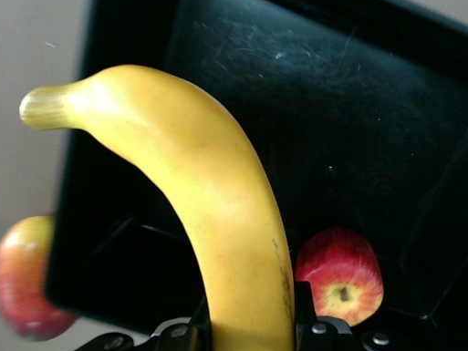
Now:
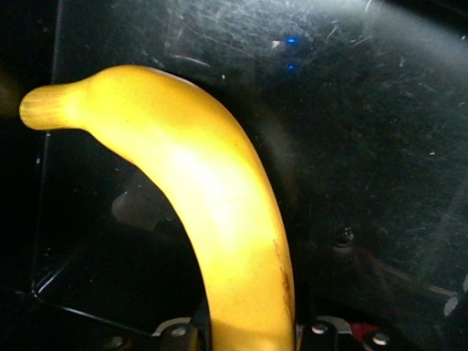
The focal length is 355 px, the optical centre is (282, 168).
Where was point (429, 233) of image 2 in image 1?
[377, 168]
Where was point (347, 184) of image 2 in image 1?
[327, 137]
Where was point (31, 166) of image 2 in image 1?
hidden
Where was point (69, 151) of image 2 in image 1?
hidden
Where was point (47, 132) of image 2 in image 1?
hidden
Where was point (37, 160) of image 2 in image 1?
hidden
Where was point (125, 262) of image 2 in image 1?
hidden
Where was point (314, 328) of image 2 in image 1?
on the gripper
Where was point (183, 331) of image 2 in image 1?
on the gripper
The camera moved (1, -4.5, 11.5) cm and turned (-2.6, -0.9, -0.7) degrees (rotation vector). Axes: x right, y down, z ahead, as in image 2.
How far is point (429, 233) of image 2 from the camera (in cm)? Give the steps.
Match in image 1: (377, 168)
Lens distortion: small
Without the rotation = (377, 168) rotated by (2.6, 0.9, 0.7) degrees = (383, 153)
Shift in y = 153 - 233 = -80 px
Pixels from centre = 153 - 168 = -15 px
Depth = (focal length · move down - pixels from centre · move ahead) / shift = (355 · (-4.5) - (-15) · 11.5) / (-80) = (-1597.5 - (-172.5)) / (-80) = -1425 / (-80) = 17.8 cm
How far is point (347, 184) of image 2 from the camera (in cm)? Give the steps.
Match in image 1: (327, 137)
Lens distortion: small
Without the rotation = (327, 137) rotated by (2.6, 0.9, 0.7) degrees = (333, 121)
Shift in y = 121 - 184 = -63 px
Pixels from centre = 121 - 168 = -47 px
Depth = (focal length · move down - pixels from centre · move ahead) / shift = (355 · (-4.5) - (-47) · 11.5) / (-63) = (-1597.5 - (-540.5)) / (-63) = -1057 / (-63) = 16.8 cm
